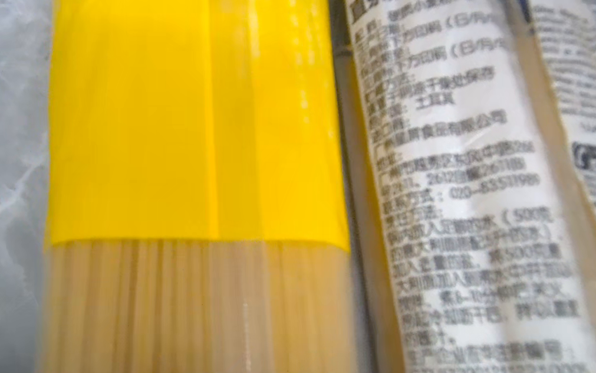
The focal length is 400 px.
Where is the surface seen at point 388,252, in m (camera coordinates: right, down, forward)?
(0.021, 0.016, 0.105)

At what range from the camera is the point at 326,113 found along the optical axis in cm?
10.4

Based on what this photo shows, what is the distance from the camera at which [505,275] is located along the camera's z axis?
0.096 m

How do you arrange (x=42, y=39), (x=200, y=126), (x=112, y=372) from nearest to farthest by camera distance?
(x=112, y=372), (x=200, y=126), (x=42, y=39)

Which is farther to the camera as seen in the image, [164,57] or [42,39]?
[42,39]

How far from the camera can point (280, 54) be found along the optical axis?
0.337 feet

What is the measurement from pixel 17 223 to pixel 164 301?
0.056 meters

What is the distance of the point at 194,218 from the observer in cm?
8.0

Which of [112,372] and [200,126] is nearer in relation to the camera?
[112,372]

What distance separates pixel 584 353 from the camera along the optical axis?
9.0cm

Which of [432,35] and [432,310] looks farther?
[432,35]

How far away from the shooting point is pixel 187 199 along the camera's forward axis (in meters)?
0.082

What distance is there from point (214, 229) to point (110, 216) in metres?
0.022

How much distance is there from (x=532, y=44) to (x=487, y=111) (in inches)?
0.88

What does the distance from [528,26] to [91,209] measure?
0.112 meters

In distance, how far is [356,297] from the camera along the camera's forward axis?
0.115 meters

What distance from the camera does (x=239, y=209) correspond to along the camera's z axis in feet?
0.275

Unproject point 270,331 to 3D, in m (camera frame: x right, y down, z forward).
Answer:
(-0.005, 0.026, 0.075)

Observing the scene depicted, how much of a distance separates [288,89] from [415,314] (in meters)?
0.056

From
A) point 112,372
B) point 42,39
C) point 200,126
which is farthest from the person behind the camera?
point 42,39

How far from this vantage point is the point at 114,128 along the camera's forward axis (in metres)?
0.083

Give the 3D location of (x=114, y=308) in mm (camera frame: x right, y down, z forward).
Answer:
(-35, 22, 69)

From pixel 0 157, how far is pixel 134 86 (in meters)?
0.050
